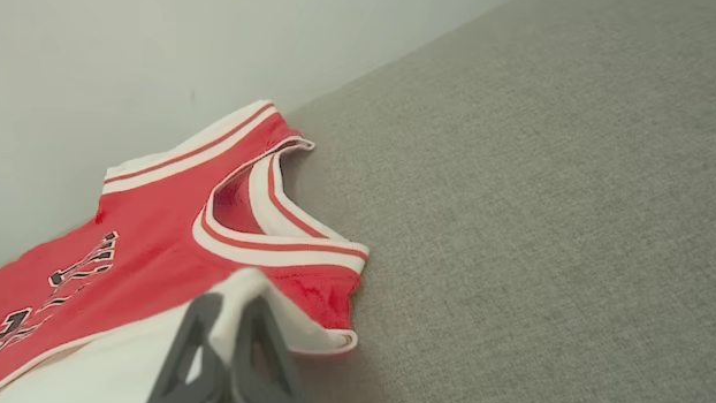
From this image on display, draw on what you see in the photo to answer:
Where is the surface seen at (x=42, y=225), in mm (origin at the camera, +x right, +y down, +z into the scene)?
(-371, 25, 614)

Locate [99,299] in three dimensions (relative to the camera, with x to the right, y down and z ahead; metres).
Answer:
(-0.140, 0.053, 0.286)

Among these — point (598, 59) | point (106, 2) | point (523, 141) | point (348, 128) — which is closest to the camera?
point (523, 141)

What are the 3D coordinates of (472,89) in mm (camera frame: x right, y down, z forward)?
(61, -61, 334)

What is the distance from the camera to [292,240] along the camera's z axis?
26.0 centimetres

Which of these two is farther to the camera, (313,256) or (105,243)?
(105,243)

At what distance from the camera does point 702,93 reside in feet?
0.86

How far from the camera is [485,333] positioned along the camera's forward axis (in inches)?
8.12

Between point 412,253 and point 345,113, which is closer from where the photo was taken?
point 412,253

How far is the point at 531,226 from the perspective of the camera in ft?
0.78

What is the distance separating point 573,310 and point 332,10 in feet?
1.39

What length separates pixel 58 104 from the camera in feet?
1.79

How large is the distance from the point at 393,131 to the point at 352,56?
268mm

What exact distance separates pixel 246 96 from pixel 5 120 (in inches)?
10.13

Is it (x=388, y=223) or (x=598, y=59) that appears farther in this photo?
(x=598, y=59)

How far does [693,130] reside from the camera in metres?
0.25

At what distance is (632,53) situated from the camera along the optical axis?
0.31 metres

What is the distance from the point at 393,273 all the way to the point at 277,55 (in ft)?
1.24

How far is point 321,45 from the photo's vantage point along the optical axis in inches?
22.37

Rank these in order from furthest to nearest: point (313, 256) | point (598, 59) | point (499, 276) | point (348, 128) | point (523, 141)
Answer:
point (348, 128), point (598, 59), point (523, 141), point (313, 256), point (499, 276)

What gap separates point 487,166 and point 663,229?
7.9cm

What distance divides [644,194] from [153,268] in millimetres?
223

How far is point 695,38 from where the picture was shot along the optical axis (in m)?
0.30
